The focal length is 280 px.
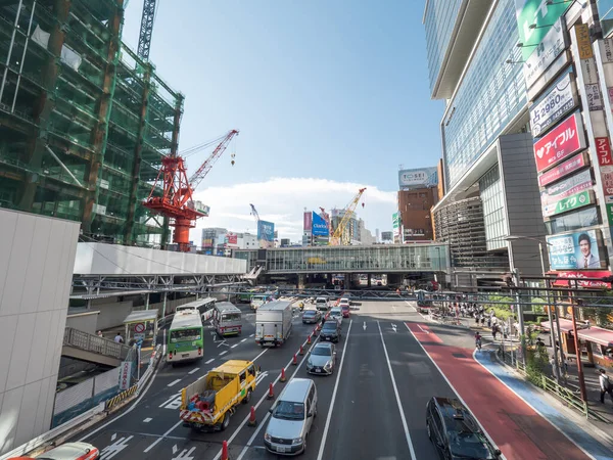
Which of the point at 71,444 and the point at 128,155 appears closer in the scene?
the point at 71,444

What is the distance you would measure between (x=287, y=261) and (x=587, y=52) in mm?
67014

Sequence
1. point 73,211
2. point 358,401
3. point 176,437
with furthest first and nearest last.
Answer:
point 73,211, point 358,401, point 176,437

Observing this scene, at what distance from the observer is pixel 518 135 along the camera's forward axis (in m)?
43.8

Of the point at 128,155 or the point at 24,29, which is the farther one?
the point at 128,155

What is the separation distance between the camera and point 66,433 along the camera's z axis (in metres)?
12.2

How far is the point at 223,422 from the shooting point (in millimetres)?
12258

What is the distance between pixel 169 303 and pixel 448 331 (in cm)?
3856

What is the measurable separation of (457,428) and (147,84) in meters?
64.2

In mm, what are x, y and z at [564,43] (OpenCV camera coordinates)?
(21976, -15883, 23938)

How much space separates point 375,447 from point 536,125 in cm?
3255

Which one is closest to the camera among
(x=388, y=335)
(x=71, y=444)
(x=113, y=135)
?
(x=71, y=444)

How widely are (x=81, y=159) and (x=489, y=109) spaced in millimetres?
65073

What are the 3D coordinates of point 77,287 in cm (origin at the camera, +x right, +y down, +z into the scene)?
(-2640, 664, 3234)

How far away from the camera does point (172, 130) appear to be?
6084cm

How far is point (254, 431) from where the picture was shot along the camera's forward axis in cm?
1216

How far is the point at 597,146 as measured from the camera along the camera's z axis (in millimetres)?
21266

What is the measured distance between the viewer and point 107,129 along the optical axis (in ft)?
136

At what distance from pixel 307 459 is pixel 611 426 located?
13732mm

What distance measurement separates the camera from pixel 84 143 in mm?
37531

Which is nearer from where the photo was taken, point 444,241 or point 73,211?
point 73,211

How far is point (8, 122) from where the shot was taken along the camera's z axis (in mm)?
28891

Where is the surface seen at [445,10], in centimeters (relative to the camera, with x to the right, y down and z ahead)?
(3424, -5381, 6900)
